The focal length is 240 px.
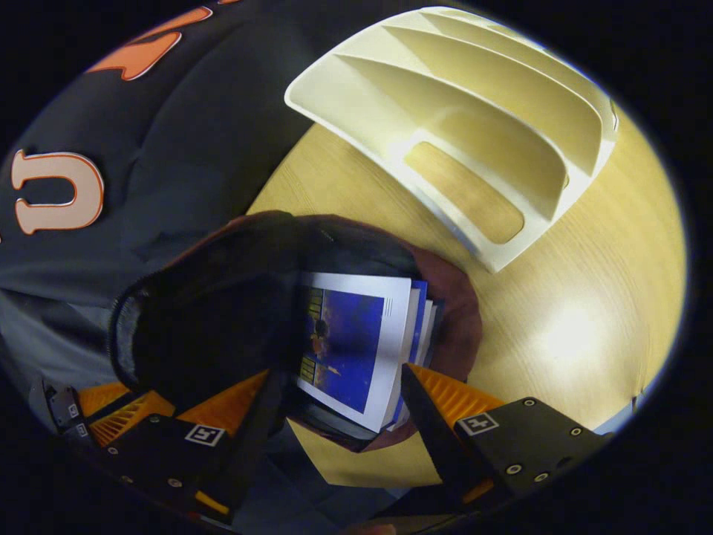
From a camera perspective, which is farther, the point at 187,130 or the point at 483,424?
the point at 187,130

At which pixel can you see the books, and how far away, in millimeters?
(356, 349), 195 millimeters

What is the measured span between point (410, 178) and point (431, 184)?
0.032 metres

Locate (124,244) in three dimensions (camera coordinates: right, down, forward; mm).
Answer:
(-563, -74, 374)

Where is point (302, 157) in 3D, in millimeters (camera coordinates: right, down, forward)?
(-102, -254, 431)

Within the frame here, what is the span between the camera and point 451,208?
25.1 cm

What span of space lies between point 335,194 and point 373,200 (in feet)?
0.264

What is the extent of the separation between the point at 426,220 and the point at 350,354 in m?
0.192

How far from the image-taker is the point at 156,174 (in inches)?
11.74

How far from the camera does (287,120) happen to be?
0.373m

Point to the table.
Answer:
(594,312)

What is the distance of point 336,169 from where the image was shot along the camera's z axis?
381mm

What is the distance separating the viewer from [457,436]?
6.5 cm

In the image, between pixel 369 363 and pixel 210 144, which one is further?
pixel 210 144

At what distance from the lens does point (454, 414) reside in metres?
0.082

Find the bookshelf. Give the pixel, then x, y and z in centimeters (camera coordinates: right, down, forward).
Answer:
(468,126), at (15.1, -20.4, 23.2)

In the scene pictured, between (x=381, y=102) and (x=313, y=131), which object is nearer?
(x=381, y=102)

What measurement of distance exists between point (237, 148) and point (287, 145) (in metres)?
0.111

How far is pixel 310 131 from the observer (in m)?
0.424

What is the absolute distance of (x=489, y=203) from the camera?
0.739 ft
